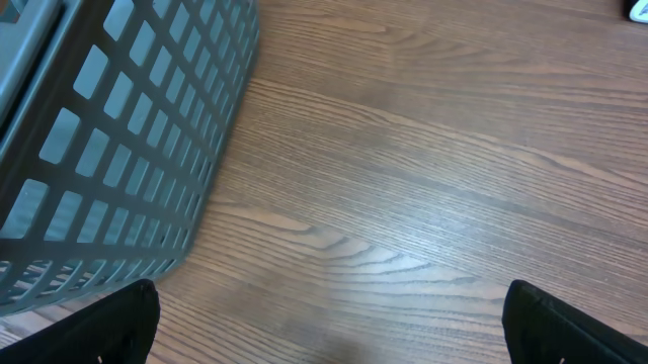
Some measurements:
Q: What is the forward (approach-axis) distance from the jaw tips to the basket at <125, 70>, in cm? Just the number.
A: 12.4
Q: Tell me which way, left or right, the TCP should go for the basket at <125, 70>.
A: left
